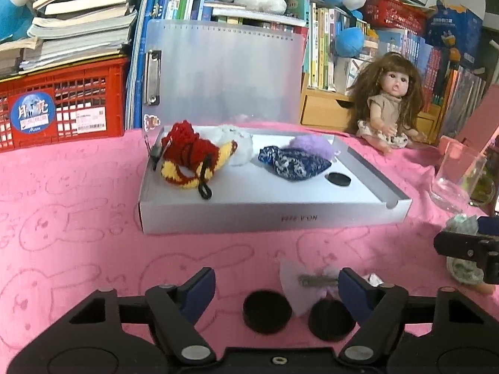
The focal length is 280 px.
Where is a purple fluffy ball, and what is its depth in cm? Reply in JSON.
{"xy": [314, 144], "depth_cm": 39.4}
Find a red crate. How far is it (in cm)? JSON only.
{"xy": [51, 105], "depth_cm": 34.8}
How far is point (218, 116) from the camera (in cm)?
51.4
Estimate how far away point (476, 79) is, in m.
0.71
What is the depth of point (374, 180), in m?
0.38
